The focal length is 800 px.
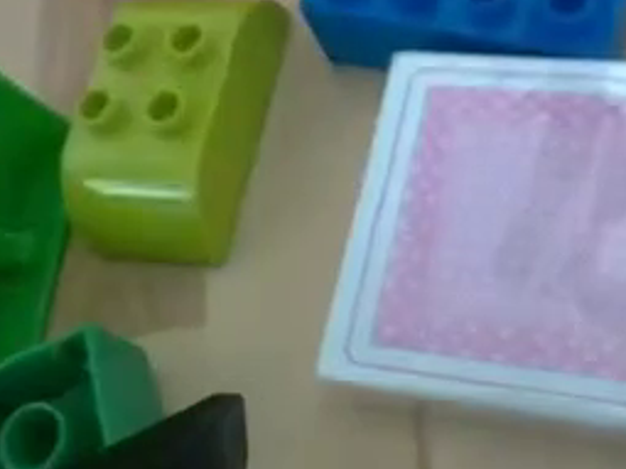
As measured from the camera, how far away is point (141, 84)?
17.5 centimetres

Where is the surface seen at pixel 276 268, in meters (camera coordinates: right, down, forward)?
(-0.007, 0.007, 0.170)

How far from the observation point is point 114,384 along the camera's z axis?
0.493ft

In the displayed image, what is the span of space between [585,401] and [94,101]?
116mm

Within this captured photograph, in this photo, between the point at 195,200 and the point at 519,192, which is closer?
the point at 519,192

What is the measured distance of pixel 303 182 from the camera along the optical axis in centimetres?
17.6

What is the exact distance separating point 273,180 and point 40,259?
2.10 inches

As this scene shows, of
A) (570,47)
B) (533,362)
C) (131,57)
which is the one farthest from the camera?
(131,57)

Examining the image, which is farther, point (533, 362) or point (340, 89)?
point (340, 89)

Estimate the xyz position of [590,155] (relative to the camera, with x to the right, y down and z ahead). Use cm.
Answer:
(4.8, -1.4, 13.3)

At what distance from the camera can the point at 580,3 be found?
0.145 m

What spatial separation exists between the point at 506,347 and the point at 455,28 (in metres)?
0.065

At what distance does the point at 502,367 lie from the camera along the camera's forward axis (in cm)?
12.4

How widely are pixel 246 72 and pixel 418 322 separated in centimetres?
7.3

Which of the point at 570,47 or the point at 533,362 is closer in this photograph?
the point at 533,362

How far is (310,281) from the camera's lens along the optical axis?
0.542 ft

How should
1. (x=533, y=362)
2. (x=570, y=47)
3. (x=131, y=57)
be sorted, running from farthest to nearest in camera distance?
1. (x=131, y=57)
2. (x=570, y=47)
3. (x=533, y=362)

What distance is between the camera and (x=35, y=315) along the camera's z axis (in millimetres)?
181

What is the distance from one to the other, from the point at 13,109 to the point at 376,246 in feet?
0.297

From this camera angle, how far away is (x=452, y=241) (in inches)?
5.35

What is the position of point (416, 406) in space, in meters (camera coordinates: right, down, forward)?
(0.019, 0.032, 0.146)

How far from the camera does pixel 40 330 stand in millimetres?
181

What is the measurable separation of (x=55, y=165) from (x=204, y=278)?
4.7 cm
